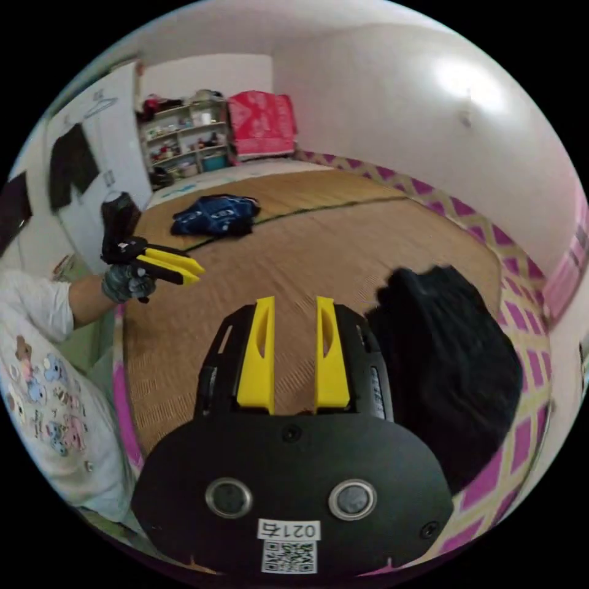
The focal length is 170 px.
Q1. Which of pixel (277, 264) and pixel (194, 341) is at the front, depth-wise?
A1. Pixel (194, 341).

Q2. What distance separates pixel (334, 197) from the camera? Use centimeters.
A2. Close to 89.4 cm.

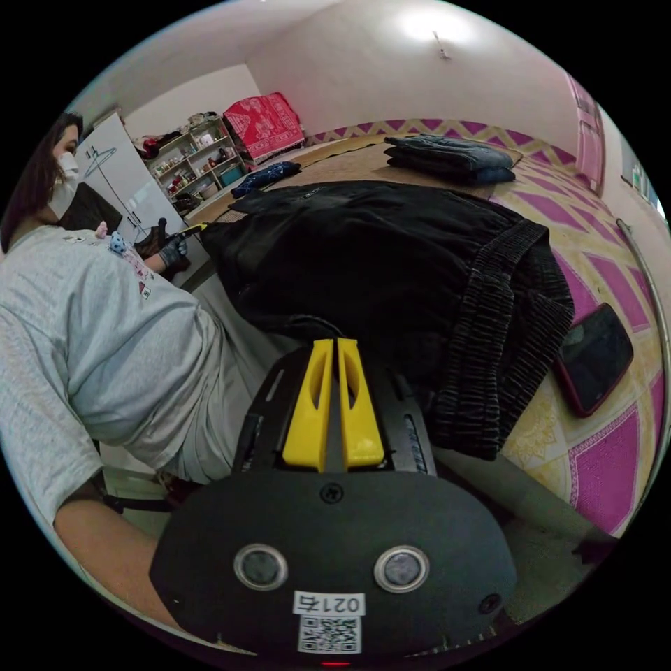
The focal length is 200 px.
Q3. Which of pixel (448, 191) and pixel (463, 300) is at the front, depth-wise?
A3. Pixel (463, 300).

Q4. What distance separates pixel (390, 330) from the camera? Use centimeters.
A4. Close to 20.9 cm.

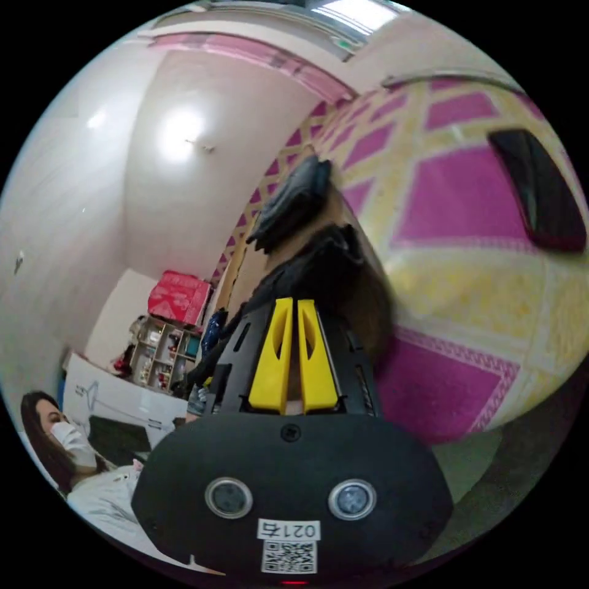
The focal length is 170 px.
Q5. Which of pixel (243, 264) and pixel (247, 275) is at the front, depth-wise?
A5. Pixel (247, 275).

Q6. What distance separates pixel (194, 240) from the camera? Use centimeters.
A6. Close to 237.5 cm.

